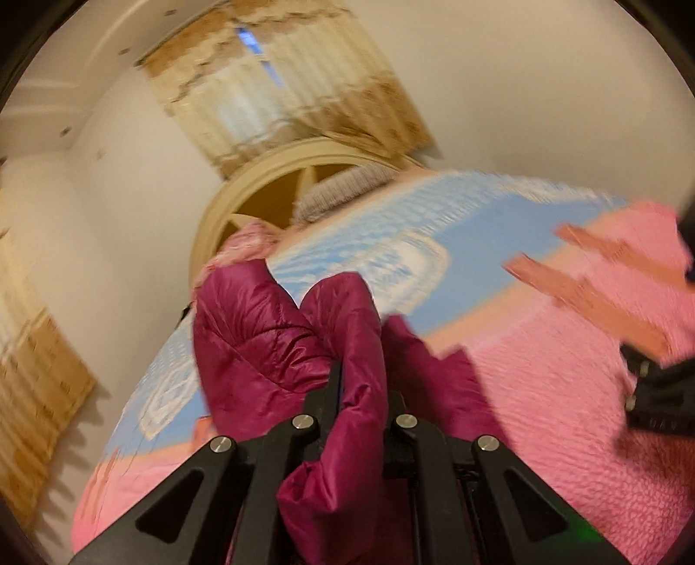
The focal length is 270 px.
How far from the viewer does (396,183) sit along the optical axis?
4.249ft

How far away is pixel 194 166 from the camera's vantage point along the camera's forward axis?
1.520 meters

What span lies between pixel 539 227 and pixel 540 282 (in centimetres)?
16.2

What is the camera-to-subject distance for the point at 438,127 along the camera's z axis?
1.569 metres

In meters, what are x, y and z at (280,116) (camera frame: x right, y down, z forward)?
(-0.461, -1.212, 1.431)

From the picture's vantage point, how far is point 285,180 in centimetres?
161.3

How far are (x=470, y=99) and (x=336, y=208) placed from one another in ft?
4.348

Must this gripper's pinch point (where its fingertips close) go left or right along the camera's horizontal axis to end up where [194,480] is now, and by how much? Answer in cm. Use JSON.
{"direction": "left", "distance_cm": 3.9}

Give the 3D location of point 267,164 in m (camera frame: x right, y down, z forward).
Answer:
(-0.546, -0.887, 1.554)

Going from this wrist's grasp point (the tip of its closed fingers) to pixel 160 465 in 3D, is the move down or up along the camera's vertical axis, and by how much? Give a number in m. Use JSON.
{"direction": "down", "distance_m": 0.271}

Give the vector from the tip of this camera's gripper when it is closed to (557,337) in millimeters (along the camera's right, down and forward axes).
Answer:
(206, 3, 74)

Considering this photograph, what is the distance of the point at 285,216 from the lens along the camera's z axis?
1.717m

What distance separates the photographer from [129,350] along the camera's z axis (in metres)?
1.485

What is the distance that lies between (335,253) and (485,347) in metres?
0.583

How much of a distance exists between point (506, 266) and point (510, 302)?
8.4cm

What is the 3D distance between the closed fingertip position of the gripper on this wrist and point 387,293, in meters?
0.326

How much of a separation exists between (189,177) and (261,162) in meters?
0.577

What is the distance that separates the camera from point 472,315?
0.304 metres

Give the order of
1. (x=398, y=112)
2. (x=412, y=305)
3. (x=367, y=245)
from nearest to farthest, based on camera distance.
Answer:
(x=412, y=305) → (x=367, y=245) → (x=398, y=112)

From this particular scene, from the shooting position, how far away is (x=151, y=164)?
1.434 metres

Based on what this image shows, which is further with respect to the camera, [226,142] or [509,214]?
[226,142]

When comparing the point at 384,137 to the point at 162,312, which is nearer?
the point at 384,137

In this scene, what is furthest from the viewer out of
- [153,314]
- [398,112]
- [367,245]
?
[153,314]

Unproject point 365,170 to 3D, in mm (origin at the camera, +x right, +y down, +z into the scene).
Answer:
(89, -734, 1402)

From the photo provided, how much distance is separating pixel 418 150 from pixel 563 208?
1.552 metres

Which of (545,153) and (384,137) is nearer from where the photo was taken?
(545,153)

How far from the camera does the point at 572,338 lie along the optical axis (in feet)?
0.625
